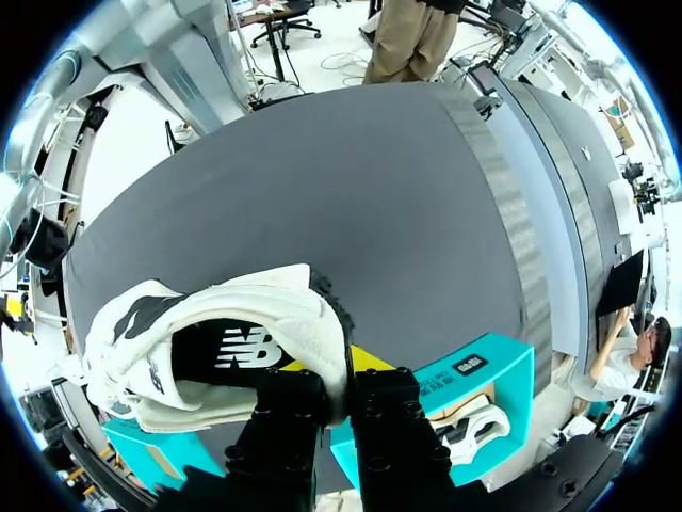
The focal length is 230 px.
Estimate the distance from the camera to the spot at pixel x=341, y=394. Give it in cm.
9.1
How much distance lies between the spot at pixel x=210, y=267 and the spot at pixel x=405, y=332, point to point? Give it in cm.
40.0
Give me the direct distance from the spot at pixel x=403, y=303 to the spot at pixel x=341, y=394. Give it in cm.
33.1
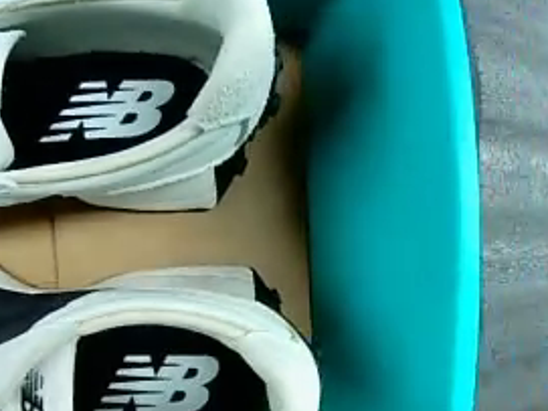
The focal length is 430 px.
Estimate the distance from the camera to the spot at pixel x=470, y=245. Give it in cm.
11.9
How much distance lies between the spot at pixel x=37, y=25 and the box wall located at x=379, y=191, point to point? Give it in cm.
15.5
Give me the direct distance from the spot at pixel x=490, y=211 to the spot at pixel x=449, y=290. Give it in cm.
20.2
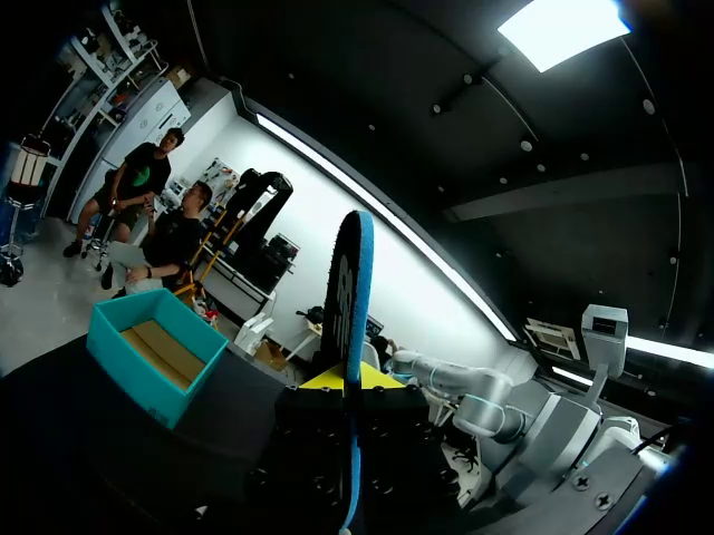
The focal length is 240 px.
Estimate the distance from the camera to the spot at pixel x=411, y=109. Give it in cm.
214.0
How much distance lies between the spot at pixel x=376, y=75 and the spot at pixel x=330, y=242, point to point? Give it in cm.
226.7
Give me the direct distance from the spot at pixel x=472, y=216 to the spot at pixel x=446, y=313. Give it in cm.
177.7
